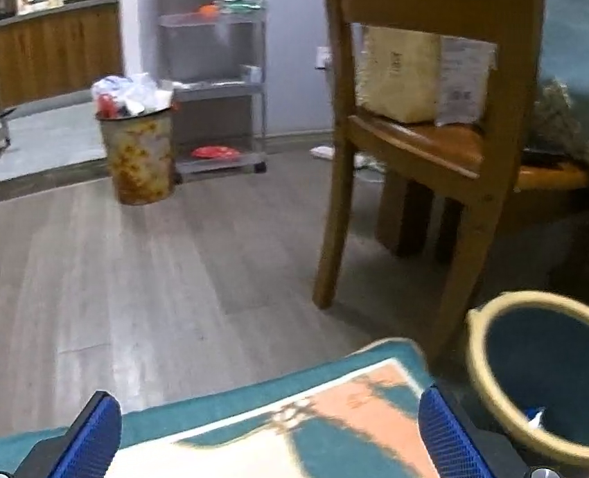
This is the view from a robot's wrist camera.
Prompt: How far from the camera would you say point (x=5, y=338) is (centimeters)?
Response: I'd say 74.5 centimeters.

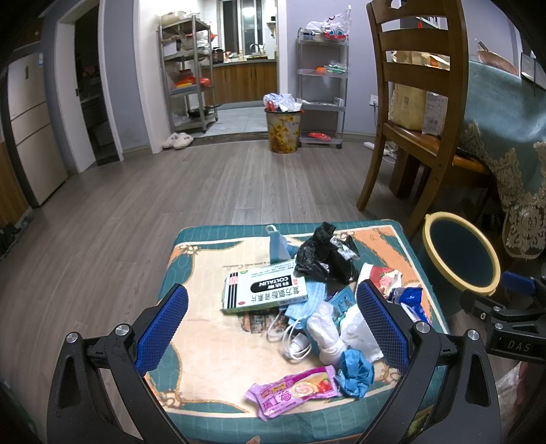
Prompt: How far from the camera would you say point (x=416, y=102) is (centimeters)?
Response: I'd say 44.2 centimeters.

